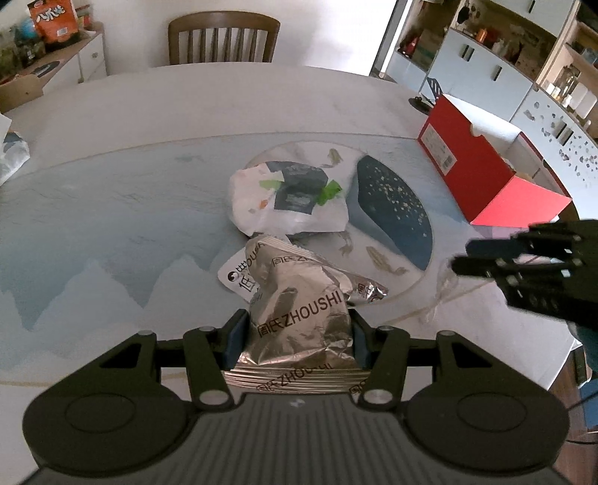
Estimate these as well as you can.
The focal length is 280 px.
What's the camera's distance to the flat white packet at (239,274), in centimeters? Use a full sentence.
The z-distance from the camera to the flat white packet at (239,274) is 24 cm.

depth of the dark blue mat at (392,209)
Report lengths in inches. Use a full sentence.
The camera sees the dark blue mat at (392,209) at a depth of 13 in.

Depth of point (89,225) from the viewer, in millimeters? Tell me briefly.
The camera is separated from point (89,225) by 241 mm.

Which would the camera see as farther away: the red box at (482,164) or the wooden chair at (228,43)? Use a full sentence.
As for the red box at (482,164) and the wooden chair at (228,43), the farther away is the wooden chair.

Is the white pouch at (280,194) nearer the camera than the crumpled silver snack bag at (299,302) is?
No.

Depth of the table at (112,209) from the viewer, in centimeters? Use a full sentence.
The table at (112,209) lies at roughly 26 cm from the camera.

